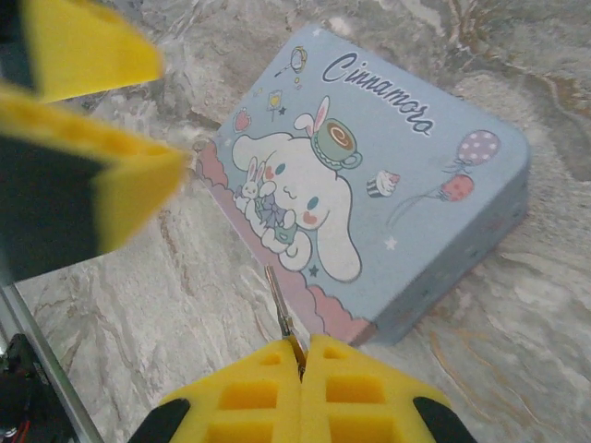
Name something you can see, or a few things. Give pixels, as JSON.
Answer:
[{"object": "key", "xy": [280, 309]}]

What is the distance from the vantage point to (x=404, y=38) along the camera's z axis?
28.6 centimetres

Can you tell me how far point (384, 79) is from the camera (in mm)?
191

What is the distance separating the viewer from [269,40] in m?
0.380

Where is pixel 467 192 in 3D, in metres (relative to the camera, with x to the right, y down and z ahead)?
(0.072, -0.013, 0.152)

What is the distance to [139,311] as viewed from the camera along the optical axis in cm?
36.6

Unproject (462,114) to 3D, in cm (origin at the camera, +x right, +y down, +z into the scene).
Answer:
(7.5, -4.8, 16.2)

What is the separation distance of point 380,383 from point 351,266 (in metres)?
0.104

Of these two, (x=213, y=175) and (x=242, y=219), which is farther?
(x=213, y=175)

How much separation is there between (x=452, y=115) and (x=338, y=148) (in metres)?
0.059

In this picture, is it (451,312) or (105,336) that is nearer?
(451,312)

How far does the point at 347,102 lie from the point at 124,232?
0.449 ft

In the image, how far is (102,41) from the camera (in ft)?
0.564

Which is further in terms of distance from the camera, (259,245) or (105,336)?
(105,336)

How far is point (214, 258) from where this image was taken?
0.330 m

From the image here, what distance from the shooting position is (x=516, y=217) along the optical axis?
192 millimetres

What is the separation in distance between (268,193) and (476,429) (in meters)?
0.171

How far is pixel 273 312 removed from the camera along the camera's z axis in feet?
0.913
